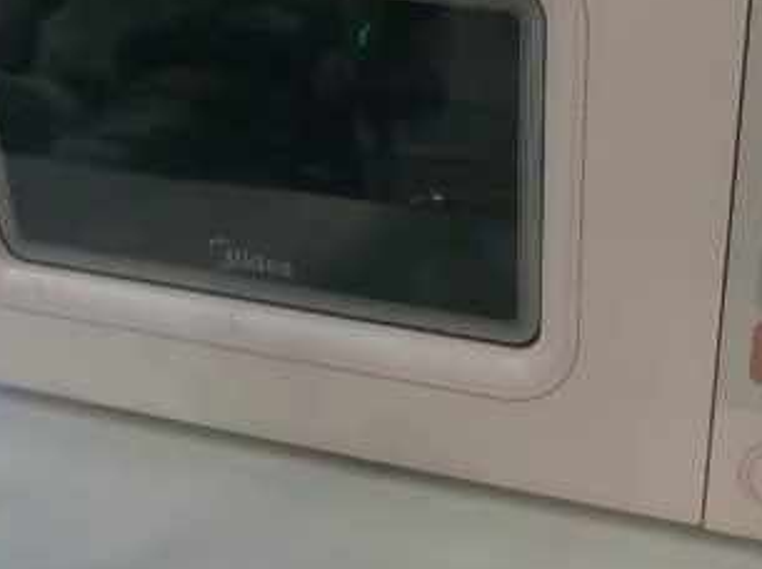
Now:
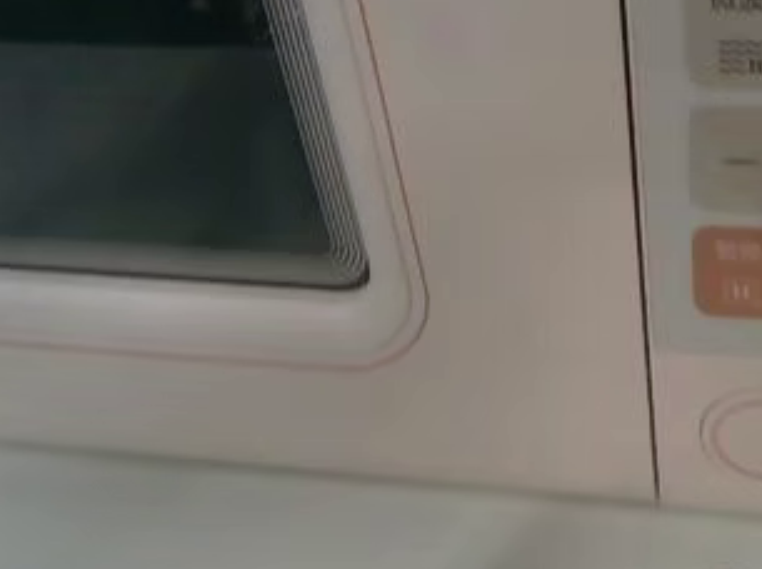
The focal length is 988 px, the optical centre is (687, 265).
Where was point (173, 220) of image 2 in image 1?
[416, 287]
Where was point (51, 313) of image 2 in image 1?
[313, 342]
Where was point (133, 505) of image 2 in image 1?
[322, 494]
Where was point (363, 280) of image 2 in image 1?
[534, 340]
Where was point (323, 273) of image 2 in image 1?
[508, 333]
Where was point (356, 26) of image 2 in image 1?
[574, 177]
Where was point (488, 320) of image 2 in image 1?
[611, 374]
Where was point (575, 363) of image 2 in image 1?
[664, 410]
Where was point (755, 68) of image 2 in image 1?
out of view
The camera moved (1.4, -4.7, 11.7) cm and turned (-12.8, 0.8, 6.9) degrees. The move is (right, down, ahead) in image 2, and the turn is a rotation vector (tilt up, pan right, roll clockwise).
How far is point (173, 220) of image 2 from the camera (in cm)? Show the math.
Same point in image 1: (416, 287)
Lens distortion: small
Corrected for the turn = (416, 287) rotated by (12.8, -0.8, -6.9) degrees = (388, 98)
Parallax in x = 388 - 173 = 215 px
Pixels from centre = 388 - 687 = -299 px
Depth = (focal length · move right - pixels from centre · move ahead) / parallax = (988 · 1.4 - (-299) · 11.7) / 215 = (1383.2 - (-3498.3)) / 215 = 4881.5 / 215 = 22.7 cm
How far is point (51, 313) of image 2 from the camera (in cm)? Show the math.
Same point in image 1: (313, 342)
Lens distortion: too large to triangulate
Estimated depth ≈ 24.0 cm
